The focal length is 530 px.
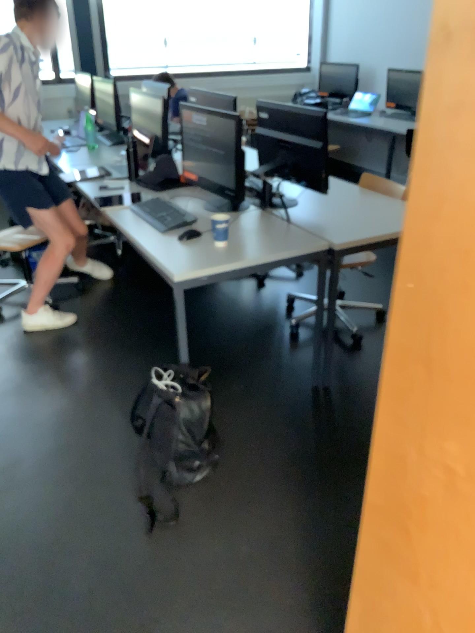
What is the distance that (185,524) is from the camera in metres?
1.86

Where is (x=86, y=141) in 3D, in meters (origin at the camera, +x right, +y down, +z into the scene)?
(-1.12, -1.27, 4.01)

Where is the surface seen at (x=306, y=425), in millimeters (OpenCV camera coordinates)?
(306, 503, 2322)

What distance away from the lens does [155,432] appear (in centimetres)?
196

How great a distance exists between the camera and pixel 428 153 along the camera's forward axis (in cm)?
62

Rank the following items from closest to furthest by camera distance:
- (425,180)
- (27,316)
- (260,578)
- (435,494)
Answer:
(425,180), (435,494), (260,578), (27,316)

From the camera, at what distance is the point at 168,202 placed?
9.14 feet

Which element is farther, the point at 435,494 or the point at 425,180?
the point at 435,494

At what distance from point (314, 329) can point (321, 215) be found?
56cm

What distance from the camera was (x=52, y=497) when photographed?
6.46ft

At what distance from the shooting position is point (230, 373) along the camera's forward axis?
269cm

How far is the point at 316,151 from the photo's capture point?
2.64m

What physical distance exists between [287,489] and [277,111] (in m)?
1.81

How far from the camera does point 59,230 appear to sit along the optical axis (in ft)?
9.47

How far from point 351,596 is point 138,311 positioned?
2.51 meters

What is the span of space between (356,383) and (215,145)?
135cm

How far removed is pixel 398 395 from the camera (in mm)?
759

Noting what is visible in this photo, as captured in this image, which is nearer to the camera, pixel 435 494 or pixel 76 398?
pixel 435 494

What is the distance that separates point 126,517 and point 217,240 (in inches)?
45.5

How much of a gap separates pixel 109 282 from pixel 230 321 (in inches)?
41.8

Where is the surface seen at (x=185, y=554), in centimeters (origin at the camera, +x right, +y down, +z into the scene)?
(-17, 80, 175)

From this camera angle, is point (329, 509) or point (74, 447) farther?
point (74, 447)

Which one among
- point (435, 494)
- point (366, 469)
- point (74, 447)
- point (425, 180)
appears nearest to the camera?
point (425, 180)
